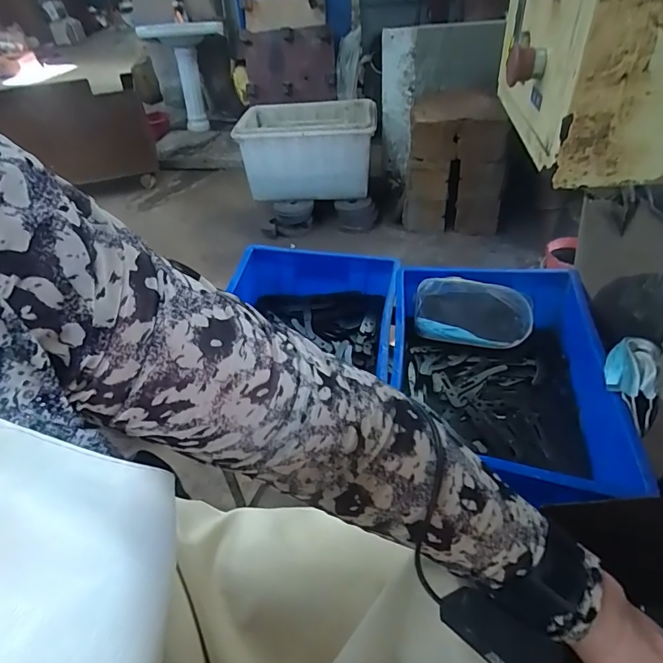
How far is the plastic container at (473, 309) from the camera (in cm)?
80.4
